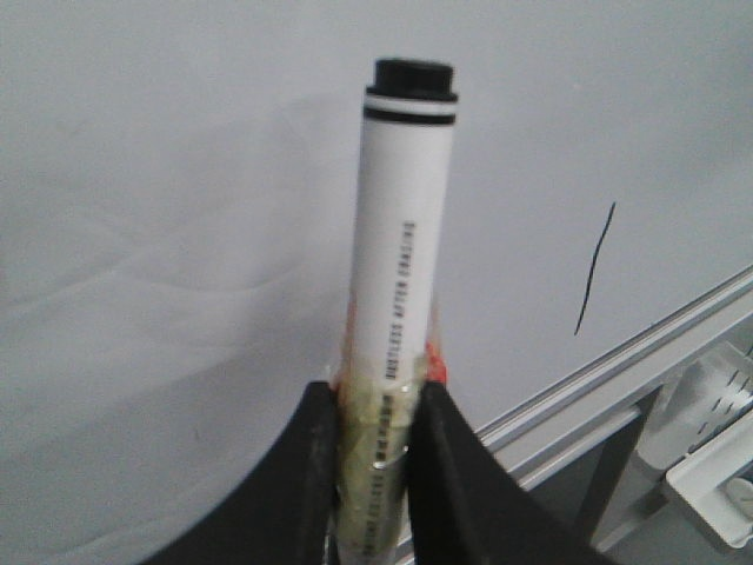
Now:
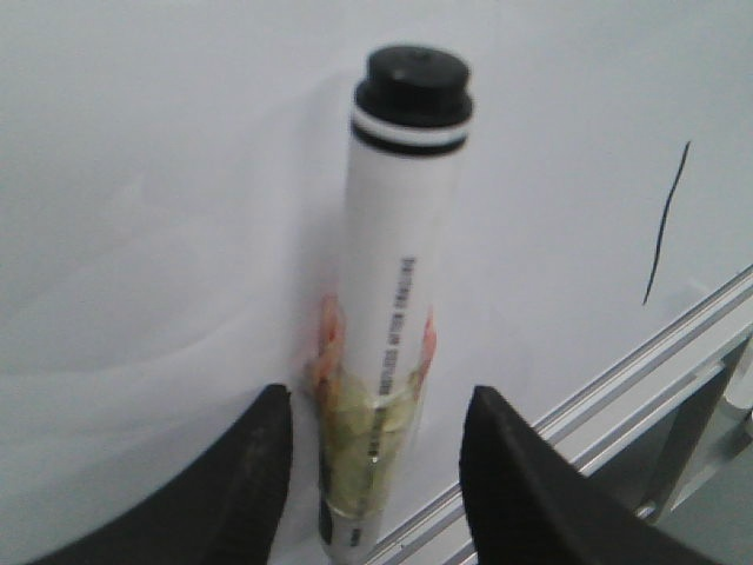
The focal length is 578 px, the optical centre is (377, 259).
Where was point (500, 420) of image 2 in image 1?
on the gripper
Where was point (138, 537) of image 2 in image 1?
on the gripper
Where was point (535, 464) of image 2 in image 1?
on the gripper
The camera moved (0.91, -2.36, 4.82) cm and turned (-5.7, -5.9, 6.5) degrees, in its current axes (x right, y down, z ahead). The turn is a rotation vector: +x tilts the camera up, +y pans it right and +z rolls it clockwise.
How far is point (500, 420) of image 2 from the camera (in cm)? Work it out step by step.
Same point in image 1: it moves with the camera, so can't triangulate
Estimated depth ≈ 9.6 cm
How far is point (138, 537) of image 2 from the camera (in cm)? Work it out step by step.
Same point in image 1: it moves with the camera, so can't triangulate
Estimated depth ≈ 6.4 cm
